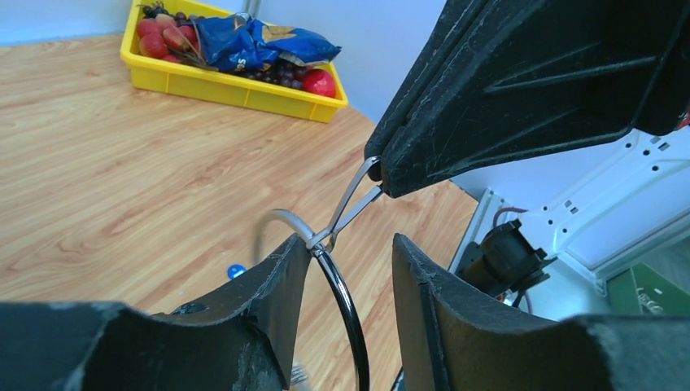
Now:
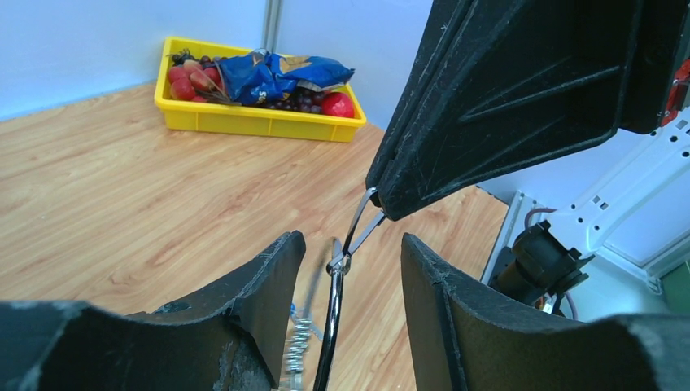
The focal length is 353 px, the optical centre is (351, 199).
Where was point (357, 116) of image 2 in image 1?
[338, 96]
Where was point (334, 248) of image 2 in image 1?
[305, 228]
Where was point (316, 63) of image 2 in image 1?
[301, 36]
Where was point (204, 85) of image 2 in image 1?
[178, 43]
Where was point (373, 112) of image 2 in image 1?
[354, 94]
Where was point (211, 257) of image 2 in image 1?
[175, 229]
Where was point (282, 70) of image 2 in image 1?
[265, 39]
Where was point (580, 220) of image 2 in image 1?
[550, 222]
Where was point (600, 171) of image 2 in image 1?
[567, 176]
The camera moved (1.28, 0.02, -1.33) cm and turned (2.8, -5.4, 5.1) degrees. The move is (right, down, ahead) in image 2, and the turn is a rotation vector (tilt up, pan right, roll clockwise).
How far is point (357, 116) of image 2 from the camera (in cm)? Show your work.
In image 1: (338, 96)
Lens distortion: small
Corrected for the turn = (338, 96) rotated by (-2.8, 5.4, -5.1) degrees = (363, 115)
Disparity in x = 363 - 357 = 6 px, too small to triangulate
Depth by eye: about 71.0 cm
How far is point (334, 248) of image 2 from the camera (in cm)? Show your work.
In image 1: (305, 228)
Lens distortion: small
Corrected for the turn = (305, 228) rotated by (-2.8, 5.4, -5.1) degrees = (342, 248)
Disparity in x = 342 - 334 = 8 px, too small to triangulate
Depth by eye: about 52.4 cm
